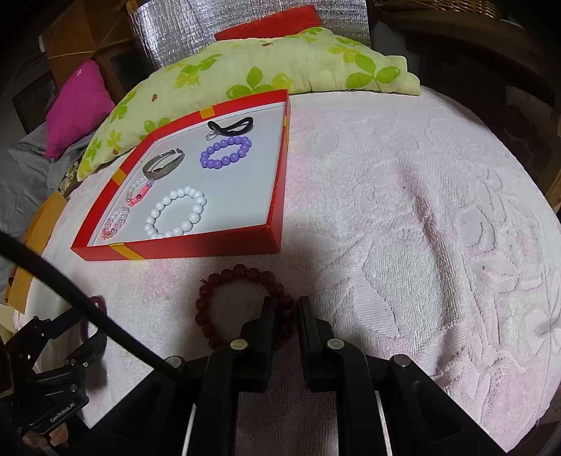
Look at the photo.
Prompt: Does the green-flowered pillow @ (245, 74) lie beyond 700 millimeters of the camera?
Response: No.

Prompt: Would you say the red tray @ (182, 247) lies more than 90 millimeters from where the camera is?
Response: Yes.

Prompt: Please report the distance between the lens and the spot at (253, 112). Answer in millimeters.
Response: 280 millimeters.

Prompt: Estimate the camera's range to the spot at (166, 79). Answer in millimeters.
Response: 312 millimeters.

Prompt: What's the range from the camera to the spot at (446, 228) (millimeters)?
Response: 133 millimeters.

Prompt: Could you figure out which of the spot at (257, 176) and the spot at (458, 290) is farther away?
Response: The spot at (257, 176).

